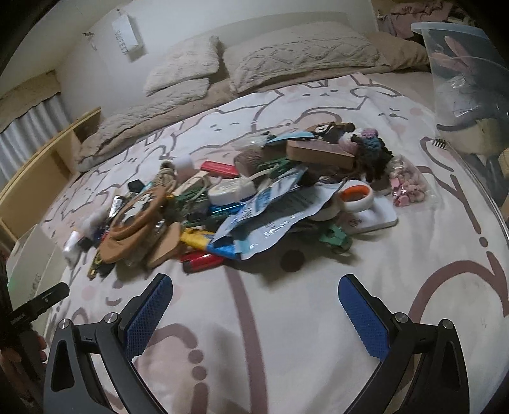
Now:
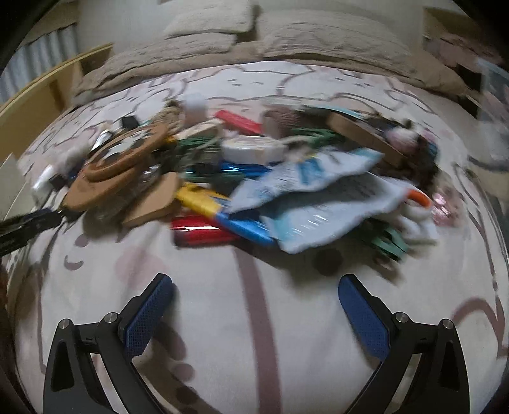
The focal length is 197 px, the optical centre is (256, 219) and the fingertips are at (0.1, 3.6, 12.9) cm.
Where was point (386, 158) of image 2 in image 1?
[339, 165]
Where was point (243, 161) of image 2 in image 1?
[225, 203]
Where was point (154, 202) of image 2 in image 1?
[166, 246]
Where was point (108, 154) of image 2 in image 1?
[126, 217]
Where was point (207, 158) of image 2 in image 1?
[197, 207]
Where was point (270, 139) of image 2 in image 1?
[243, 178]
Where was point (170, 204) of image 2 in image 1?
[177, 245]
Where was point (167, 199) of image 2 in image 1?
[175, 242]
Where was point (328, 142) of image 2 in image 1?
[286, 168]
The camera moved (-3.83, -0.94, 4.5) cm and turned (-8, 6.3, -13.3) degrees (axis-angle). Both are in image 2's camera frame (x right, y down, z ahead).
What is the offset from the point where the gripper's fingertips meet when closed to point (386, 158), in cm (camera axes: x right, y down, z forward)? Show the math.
Match in image 1: (339, 165)
Lens distortion: too large to triangulate
Estimated depth ≈ 14.1 cm
Right of the camera ≈ 11.6 cm
Down from the camera ≈ -5.4 cm
Offset = (right, down, depth) − fingertips = (11.6, -5.4, 14.1) − (0.1, 3.6, 12.9) = (11.5, -9.0, 1.2) cm
Between the fingers? no
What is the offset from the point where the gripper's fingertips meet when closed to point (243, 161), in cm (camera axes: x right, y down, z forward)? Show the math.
Match in image 1: (225, 203)
Lens distortion: small
With the camera's turn undone = (225, 203) rotated by (8, -6.3, 13.3) degrees = (210, 165)
Shift in x = 210 − 243 = -33 px
Pixels from centre = 210 − 256 = -46 px
Depth = (focal length × move right − pixels from centre × move ahead) ÷ shift = (197 × (-3.83) − (-46) × 4.5) ÷ (-33) = (-754.51 − (-207)) ÷ (-33) = -547.51 ÷ (-33) = 16.6 cm
Right of the camera = (x − centre x) × depth ÷ focal length = (243 − 256) × 16.6 ÷ 197 = -1.1 cm
Down from the camera = (y − centre y) × depth ÷ focal length = (161 − 219) × 16.6 ÷ 197 = -4.9 cm
Offset = (right, down, depth) − fingertips = (-1.1, -4.9, 16.6) − (0.1, 3.6, 12.9) = (-1.2, -8.5, 3.7) cm
Between the fingers? no
